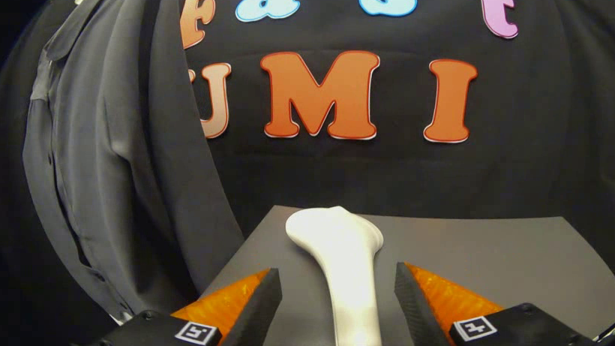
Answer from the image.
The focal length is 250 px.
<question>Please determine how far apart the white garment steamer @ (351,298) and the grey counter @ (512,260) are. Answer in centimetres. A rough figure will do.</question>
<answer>approx 23cm</answer>
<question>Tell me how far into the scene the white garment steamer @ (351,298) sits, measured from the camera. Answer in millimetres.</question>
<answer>Maybe 177mm.</answer>
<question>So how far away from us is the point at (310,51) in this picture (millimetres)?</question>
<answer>About 751mm from the camera.</answer>
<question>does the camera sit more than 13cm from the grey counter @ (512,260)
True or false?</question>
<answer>true</answer>
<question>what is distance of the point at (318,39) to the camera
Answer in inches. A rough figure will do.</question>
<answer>Looks like 29in.</answer>
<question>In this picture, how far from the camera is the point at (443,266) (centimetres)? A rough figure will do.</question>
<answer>Looks like 24cm.</answer>
